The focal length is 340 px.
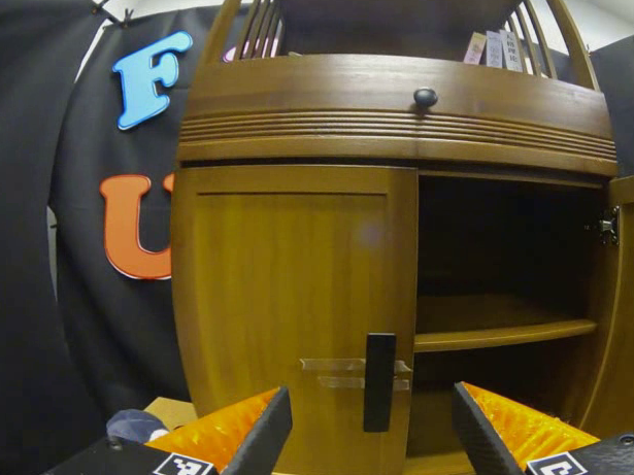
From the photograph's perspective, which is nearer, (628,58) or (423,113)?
(423,113)

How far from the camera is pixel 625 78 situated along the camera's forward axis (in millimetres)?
651

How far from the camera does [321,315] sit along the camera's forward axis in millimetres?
335

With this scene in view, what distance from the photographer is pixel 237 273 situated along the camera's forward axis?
34.0 centimetres

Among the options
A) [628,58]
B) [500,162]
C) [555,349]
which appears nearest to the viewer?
[500,162]

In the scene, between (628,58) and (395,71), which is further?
(628,58)

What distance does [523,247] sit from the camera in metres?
0.528

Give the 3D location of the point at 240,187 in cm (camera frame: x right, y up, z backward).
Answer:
(-8.0, 5.9, -33.4)

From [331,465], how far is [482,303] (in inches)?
14.39

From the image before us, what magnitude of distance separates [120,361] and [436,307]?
0.841 m

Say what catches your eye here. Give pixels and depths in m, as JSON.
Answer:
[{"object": "black handle", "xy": [379, 381], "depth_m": 0.304}, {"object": "shelf", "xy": [499, 333], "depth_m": 0.320}, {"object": "wooden shoe cabinet", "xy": [396, 116], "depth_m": 0.320}]

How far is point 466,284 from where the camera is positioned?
24.19 inches

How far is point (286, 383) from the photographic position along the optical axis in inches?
13.47

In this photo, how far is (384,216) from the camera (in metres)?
0.325

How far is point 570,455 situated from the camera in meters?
0.052

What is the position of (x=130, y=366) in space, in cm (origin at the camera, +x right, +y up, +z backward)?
(-54.0, -38.9, -75.0)

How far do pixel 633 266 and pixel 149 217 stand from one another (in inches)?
36.20

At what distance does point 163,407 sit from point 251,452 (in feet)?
2.735
